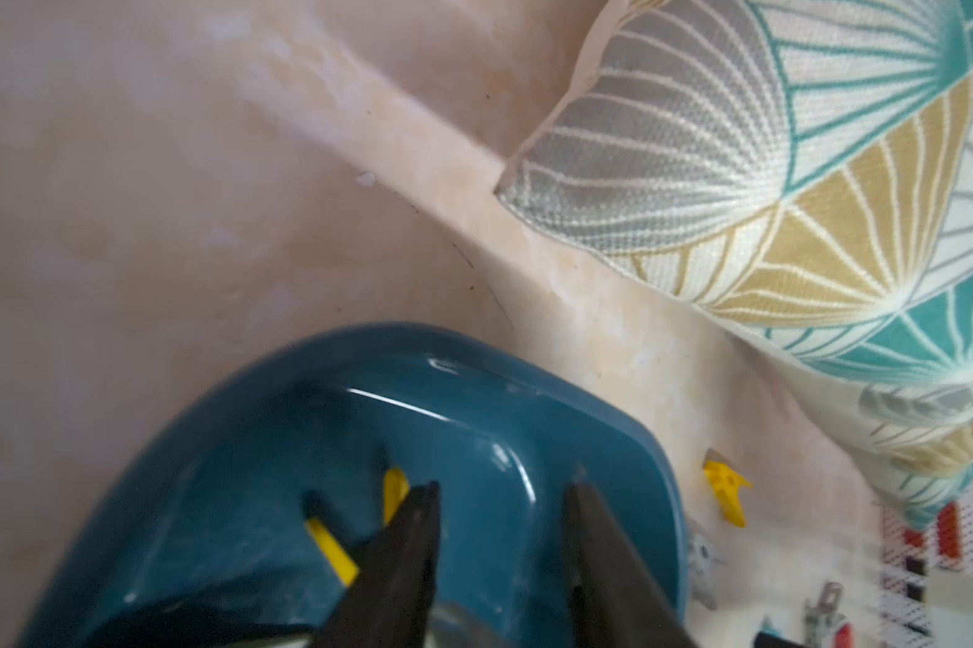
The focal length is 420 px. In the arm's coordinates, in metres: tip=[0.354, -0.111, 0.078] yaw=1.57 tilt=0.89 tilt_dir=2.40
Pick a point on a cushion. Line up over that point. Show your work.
Cushion: at (810, 145)
Going straight down, the gripper lands at: (383, 452)
Error right in the image ≈ 0.059 m
Error up in the image ≈ 0.080 m
Image right, in the arm's axes = (cos(yaw), sin(yaw)) = (cos(1.57), sin(1.57)) = (0.001, 1.000)
Image up, in the arm's axes = (-sin(yaw), cos(yaw)) = (-1.000, 0.001)
Move = error right × image right + error up × image up = 0.059 × (0.001, 1.000) + 0.080 × (-1.000, 0.001) = (-0.080, 0.059) m
Target = tip + move = (0.354, -0.111) + (-0.080, 0.059) = (0.274, -0.052) m
Length of the move = √((-0.080)² + 0.059²) = 0.099 m
Already lined up (within 0.02 m)? 0.099 ≥ 0.02, so no
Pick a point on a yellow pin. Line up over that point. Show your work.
Yellow pin: at (726, 480)
Going straight down, the gripper lands at: (383, 452)
Error right in the image ≈ 0.243 m
Error up in the image ≈ -0.055 m
Image right, in the arm's axes = (cos(yaw), sin(yaw)) = (cos(1.57), sin(1.57)) = (0.001, 1.000)
Image up, in the arm's axes = (-sin(yaw), cos(yaw)) = (-1.000, 0.001)
Move = error right × image right + error up × image up = 0.243 × (0.001, 1.000) + (-0.055) × (-1.000, 0.001) = (0.055, 0.243) m
Target = tip + move = (0.354, -0.111) + (0.055, 0.243) = (0.409, 0.132) m
Length of the move = √(0.055² + 0.243²) = 0.249 m
Already lined up (within 0.02 m)? 0.249 ≥ 0.02, so no
